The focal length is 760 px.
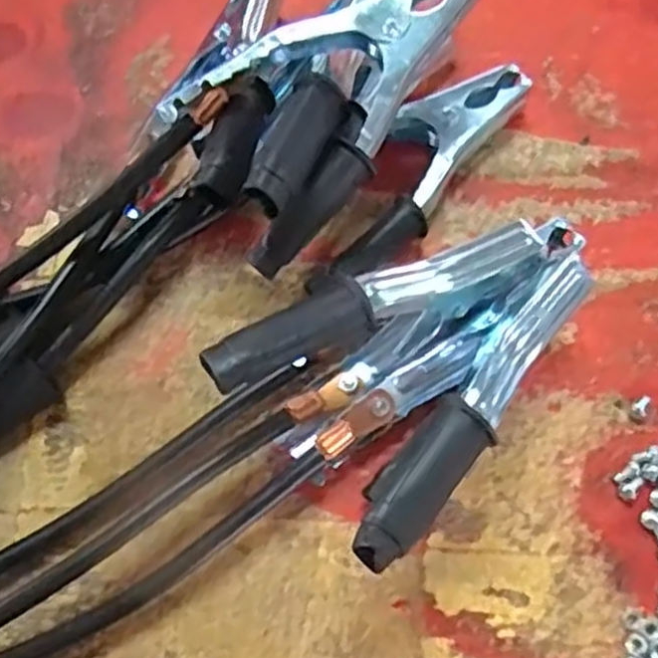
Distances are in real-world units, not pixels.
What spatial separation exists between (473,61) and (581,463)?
206 millimetres

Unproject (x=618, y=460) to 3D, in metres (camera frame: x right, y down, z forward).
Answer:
(0.124, 0.056, 0.324)

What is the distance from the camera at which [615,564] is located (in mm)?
313

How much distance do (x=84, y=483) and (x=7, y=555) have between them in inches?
1.56

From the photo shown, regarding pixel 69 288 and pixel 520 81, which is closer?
pixel 69 288

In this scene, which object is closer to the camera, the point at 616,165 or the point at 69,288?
the point at 69,288

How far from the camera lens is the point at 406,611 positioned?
0.307m

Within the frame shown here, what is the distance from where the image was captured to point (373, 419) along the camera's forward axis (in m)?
0.313

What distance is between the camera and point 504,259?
305 millimetres

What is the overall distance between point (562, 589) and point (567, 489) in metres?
0.041

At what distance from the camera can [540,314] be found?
0.962ft

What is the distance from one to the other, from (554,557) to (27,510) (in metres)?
0.219

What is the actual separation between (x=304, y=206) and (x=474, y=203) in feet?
0.351

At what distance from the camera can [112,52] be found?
387mm

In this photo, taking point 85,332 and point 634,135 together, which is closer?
point 85,332

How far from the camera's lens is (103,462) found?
321mm

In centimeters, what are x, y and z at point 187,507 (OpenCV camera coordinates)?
(-5.9, 7.4, 31.7)

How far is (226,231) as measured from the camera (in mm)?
357

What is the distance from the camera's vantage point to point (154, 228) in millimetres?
332

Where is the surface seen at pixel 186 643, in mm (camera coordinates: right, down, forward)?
(-56, 124, 301)

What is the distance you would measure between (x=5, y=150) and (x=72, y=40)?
69mm
